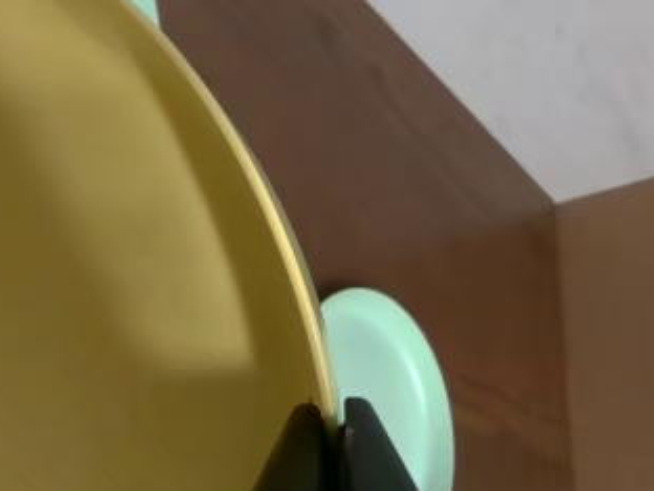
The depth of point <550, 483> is 27.3 inches.
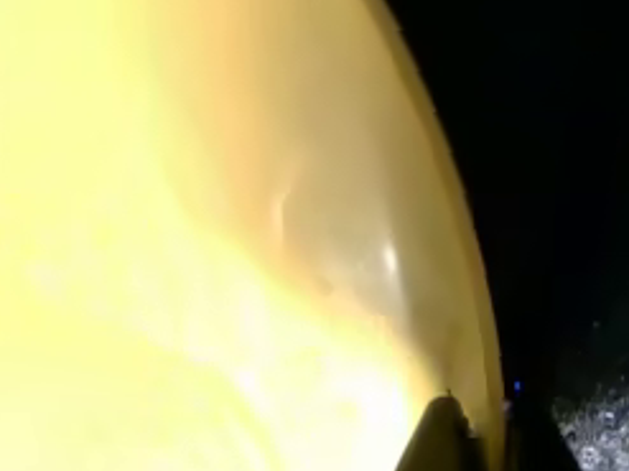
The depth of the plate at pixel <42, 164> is 4.6 inches.
